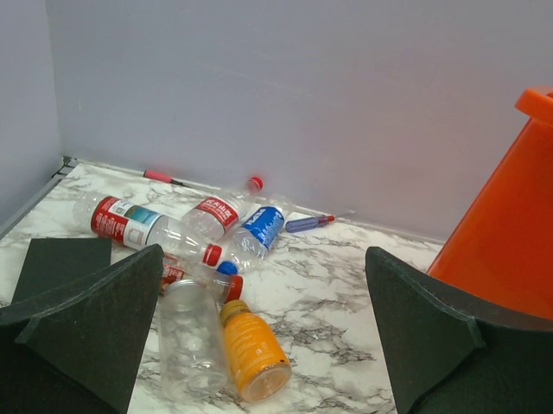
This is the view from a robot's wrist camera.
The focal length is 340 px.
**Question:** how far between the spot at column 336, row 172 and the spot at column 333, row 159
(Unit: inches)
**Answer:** 1.2 in

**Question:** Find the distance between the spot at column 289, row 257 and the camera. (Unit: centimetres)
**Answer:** Depth: 61.1 cm.

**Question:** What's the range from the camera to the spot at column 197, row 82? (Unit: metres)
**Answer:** 0.611 m.

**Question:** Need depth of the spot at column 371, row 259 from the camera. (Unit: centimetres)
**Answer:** The camera is 14.1 cm from the spot at column 371, row 259.

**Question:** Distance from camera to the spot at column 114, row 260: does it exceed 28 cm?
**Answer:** yes

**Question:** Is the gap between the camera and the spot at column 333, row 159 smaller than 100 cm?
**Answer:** yes

